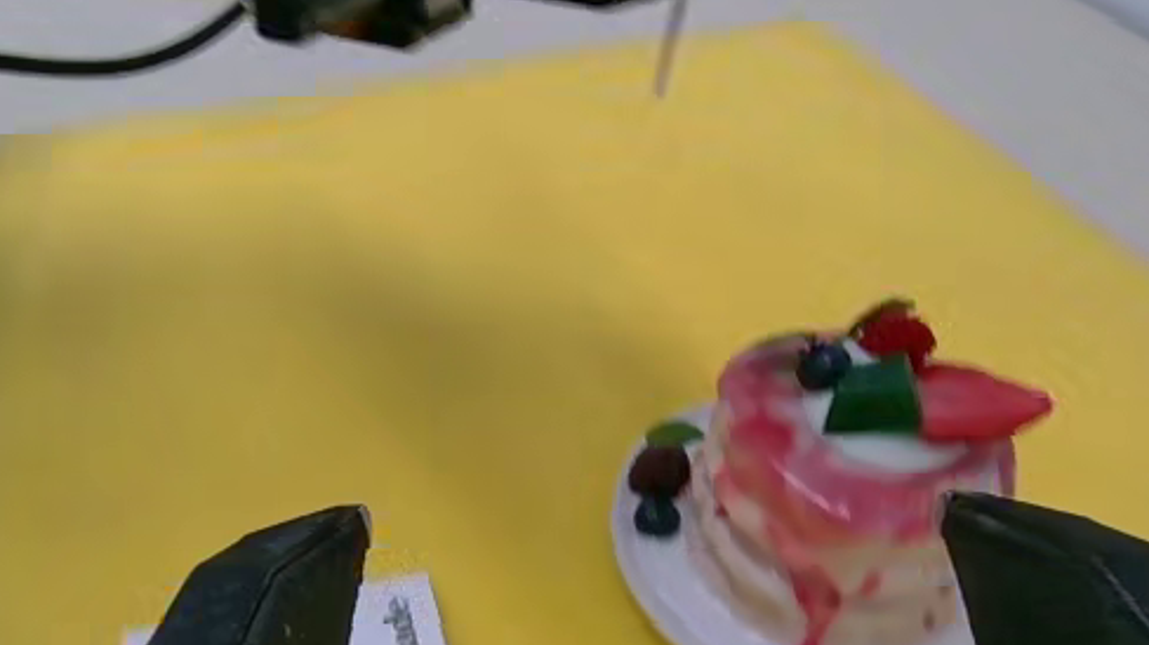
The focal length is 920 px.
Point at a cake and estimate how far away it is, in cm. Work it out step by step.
Location: (832, 446)
Edges: (741, 620), (949, 365)
Span in pixels = √((949 - 741)² + (620 - 365)²) = 329 px
True span ≈ 9.1 cm
Distance from the camera = focal length × true span / span in pixels = 920 × 9.1 / 329 = 25.4 cm
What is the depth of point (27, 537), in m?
0.279
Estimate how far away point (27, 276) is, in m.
0.370
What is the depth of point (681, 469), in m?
0.292
